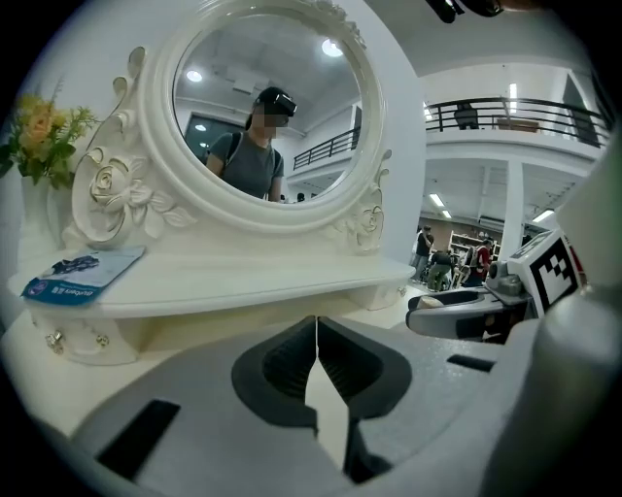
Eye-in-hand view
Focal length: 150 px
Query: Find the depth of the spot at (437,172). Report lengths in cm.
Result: Somewhere near 224 cm.
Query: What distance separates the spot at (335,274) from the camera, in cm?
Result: Close to 23 cm.
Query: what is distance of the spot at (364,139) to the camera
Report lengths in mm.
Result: Somewhere near 341 mm.
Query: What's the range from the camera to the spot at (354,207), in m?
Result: It's about 0.33 m away.
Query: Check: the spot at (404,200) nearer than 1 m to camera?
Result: yes
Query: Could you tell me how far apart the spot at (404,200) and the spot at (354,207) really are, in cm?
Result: About 35 cm.
